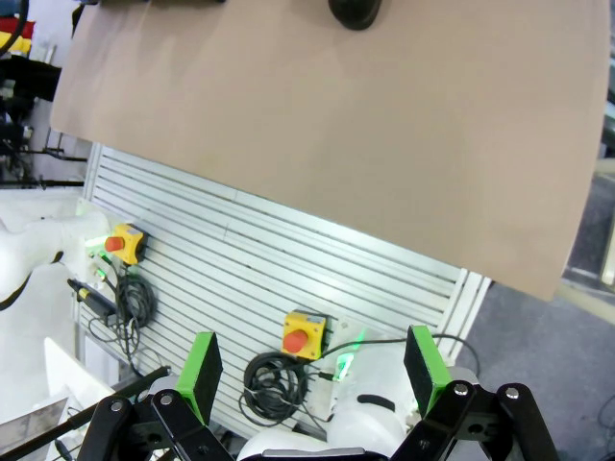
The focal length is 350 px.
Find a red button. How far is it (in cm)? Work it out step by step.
Position in the image: (295, 340)
Edges: (286, 349), (304, 331)
Apparent size = sqrt((304 - 286)^2 + (349 - 331)^2) = 25 px
Real size ≈ 4.7 cm
Depth = focal length * real size / apparent size = 350 * 4.7 / 25 = 65.8 cm
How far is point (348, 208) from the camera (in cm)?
51.1
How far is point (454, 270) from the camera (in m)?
0.596
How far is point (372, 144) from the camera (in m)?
0.489
